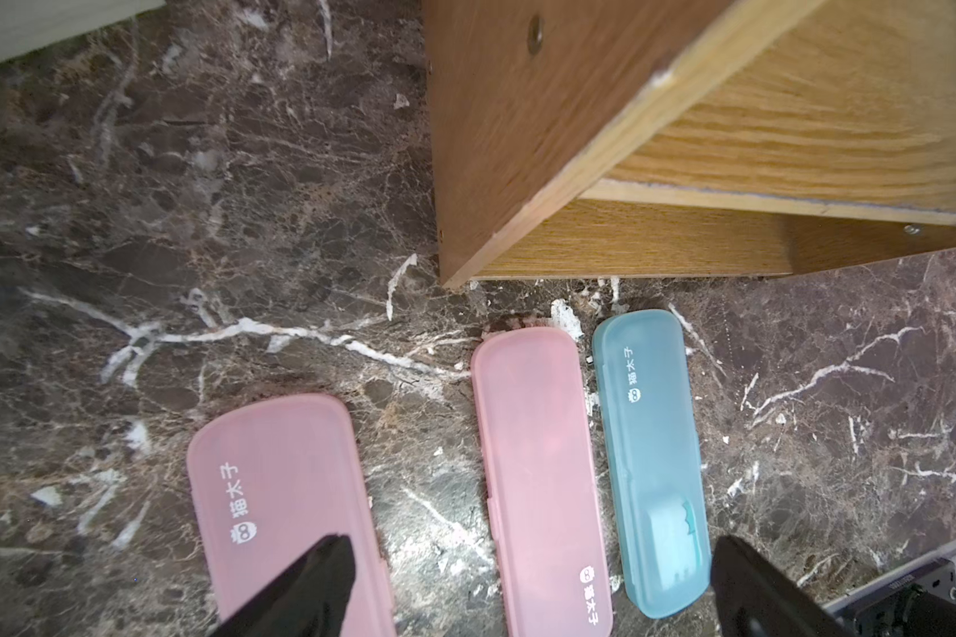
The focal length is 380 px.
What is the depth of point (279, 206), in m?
0.22
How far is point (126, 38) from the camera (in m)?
0.19
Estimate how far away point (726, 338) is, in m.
0.34
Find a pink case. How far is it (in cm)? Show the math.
Position in the image: (526, 370)
Edges: (489, 510), (596, 495)
Apparent size = √((596 − 489)² + (510 − 495)²) = 108 px
Physical size ≈ 7.7 cm
Distance = focal length × physical size / apparent size = 380 × 7.7 / 108 = 27.1 cm
